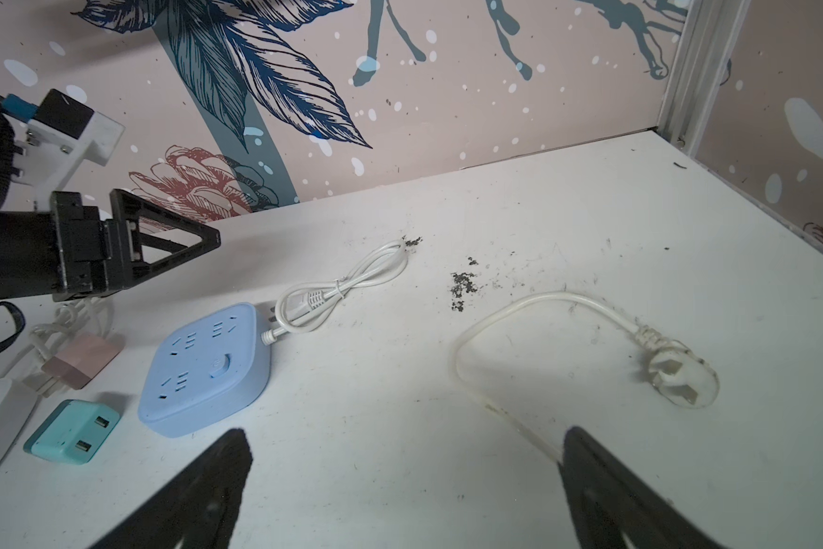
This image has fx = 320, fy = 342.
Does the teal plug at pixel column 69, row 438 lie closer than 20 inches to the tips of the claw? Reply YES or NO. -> YES
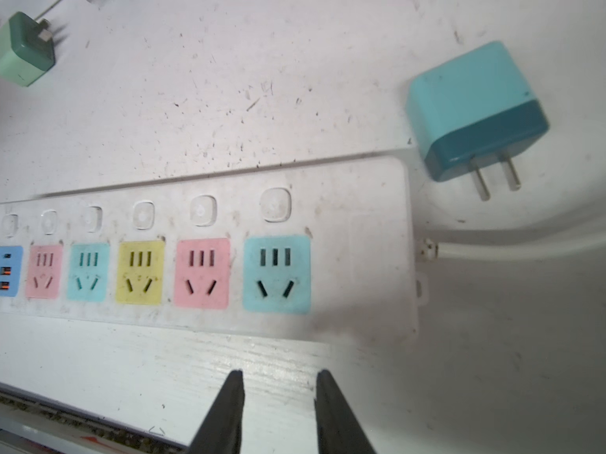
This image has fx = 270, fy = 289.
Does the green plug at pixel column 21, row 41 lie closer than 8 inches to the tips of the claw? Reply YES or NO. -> NO
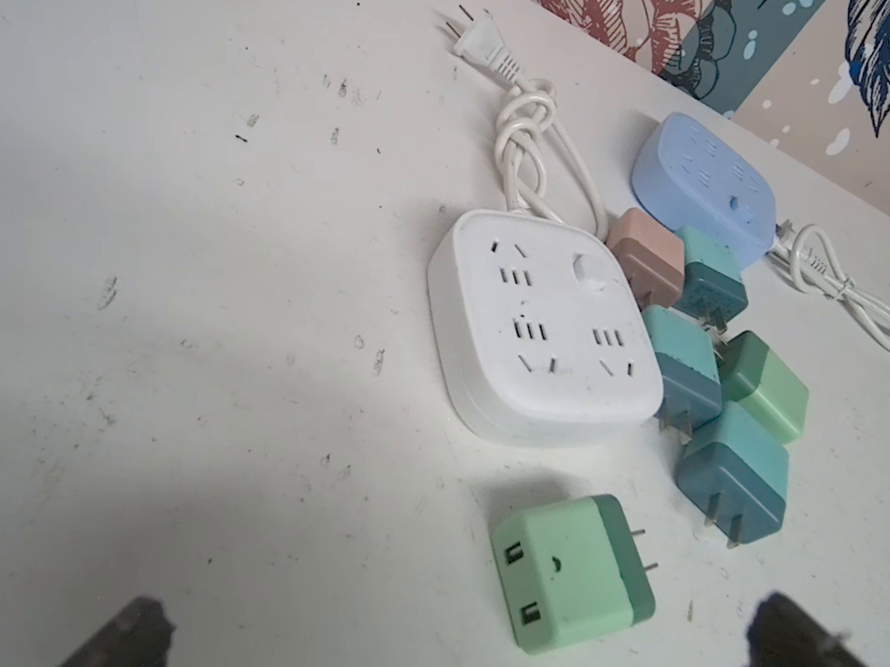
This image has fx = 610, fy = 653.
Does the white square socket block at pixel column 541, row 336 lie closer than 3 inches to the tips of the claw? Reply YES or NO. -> NO
